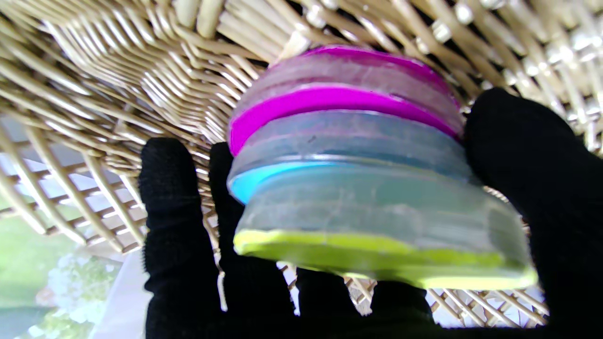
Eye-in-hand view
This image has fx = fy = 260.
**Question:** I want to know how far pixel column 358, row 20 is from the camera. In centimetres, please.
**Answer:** 7.3

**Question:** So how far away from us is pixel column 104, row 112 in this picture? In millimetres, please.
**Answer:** 104

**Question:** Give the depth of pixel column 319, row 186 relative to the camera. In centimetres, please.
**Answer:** 6.0

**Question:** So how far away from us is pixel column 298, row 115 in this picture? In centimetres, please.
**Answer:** 6.8

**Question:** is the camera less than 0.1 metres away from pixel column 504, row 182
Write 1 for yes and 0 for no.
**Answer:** 1

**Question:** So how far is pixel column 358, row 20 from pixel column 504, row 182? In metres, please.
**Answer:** 0.057

